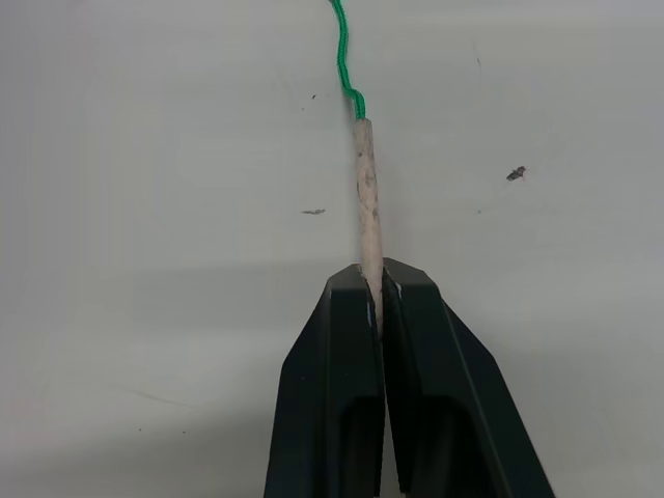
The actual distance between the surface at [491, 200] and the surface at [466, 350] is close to 5.6 cm.
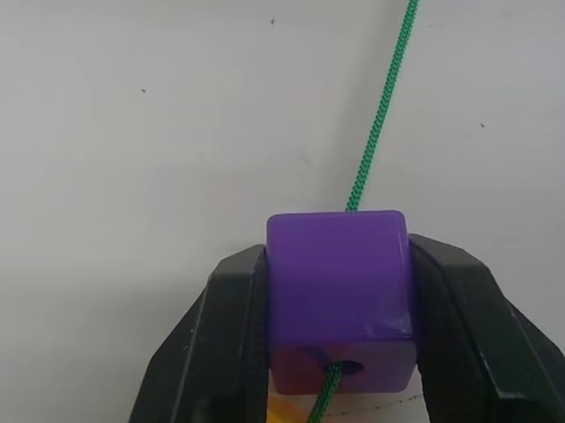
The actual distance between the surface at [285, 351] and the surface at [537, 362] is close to 4.1 cm.
